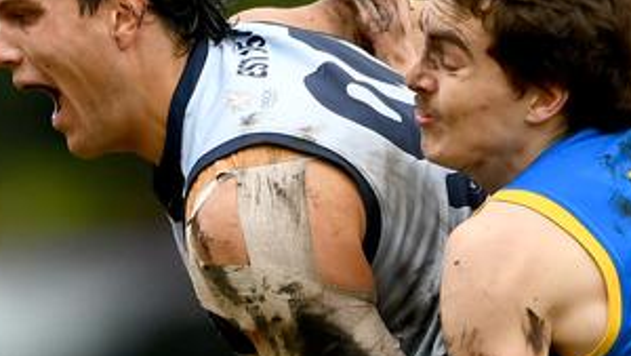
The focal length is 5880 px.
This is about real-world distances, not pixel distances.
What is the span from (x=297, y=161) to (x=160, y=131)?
0.77m

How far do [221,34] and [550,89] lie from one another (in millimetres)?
1106

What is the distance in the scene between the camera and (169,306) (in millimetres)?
31068

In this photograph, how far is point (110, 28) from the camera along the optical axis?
1144 cm

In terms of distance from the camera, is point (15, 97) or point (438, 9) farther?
point (15, 97)

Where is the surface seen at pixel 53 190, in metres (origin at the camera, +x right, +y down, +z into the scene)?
(-1.54, 0.07, 34.64)

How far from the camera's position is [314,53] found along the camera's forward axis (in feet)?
37.9

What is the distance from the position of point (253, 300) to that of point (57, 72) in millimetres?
945

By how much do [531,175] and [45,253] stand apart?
881 inches

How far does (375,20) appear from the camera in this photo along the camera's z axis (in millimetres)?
12527

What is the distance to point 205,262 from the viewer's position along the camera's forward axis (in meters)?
10.7

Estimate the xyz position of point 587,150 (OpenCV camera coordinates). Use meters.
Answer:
(0.50, -0.05, 10.69)

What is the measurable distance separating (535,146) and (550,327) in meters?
0.60

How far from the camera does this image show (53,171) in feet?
114

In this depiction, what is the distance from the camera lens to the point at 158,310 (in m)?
31.0

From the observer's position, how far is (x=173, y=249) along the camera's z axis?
1271 inches

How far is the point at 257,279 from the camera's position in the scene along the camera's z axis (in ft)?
35.0

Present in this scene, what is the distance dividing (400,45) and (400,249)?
1.30 metres

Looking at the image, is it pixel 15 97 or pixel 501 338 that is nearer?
pixel 501 338

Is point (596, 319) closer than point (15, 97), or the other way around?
point (596, 319)

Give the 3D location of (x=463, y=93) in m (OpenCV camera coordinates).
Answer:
(0.27, -0.15, 10.70)
